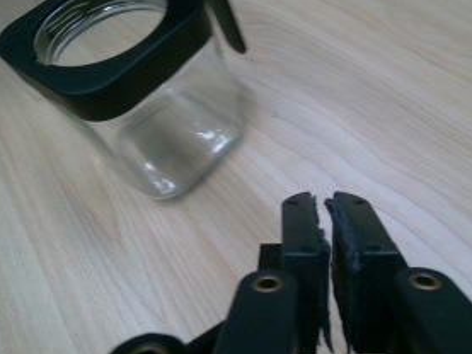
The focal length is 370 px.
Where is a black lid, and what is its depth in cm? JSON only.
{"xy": [99, 89], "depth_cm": 13.1}
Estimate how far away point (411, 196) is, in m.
0.187
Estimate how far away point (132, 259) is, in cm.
18.7
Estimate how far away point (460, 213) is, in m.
0.179
